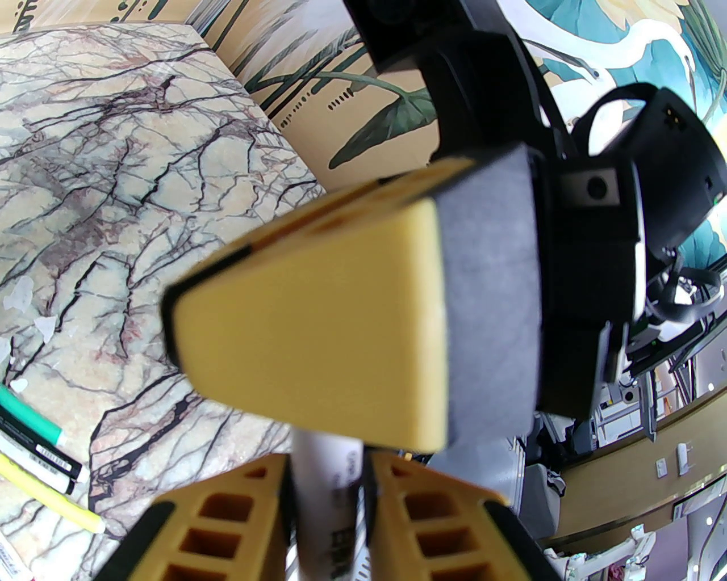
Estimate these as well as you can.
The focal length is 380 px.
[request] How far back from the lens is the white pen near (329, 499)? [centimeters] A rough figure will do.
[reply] 7
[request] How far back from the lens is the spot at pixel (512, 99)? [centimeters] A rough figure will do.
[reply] 10
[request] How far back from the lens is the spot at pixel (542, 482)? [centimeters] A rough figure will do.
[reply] 206
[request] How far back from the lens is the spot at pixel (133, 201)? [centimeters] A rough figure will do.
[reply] 35
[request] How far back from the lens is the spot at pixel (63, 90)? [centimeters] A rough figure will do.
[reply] 32
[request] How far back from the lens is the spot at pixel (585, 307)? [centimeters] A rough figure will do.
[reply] 8
